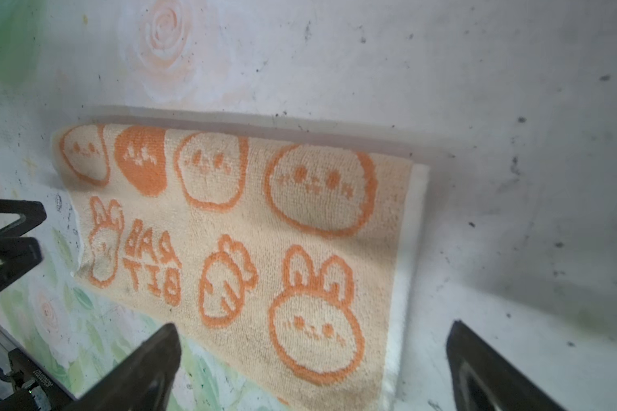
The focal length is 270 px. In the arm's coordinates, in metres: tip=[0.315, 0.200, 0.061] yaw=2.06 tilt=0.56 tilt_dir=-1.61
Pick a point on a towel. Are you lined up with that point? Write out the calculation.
Towel: pixel (251, 238)
Going straight down, the gripper lands at: (347, 285)
Error right in the picture ≈ -0.053 m
Error up in the picture ≈ 0.013 m
Picture right, in the arm's axes = (cos(yaw), sin(yaw)) = (cos(2.06), sin(2.06)) = (-0.470, 0.883)
Picture up, in the arm's axes = (-sin(yaw), cos(yaw)) = (-0.883, -0.470)
Move = error right · picture right + error up · picture up = -0.053 · (-0.470, 0.883) + 0.013 · (-0.883, -0.470) = (0.013, -0.053) m
New position = tip + move = (0.315, 0.200) + (0.013, -0.053) = (0.328, 0.147) m
Length of the move = √(0.013² + (-0.053)²) = 0.055 m
Lined up (within 0.02 m)? 0.055 ≥ 0.02, so no
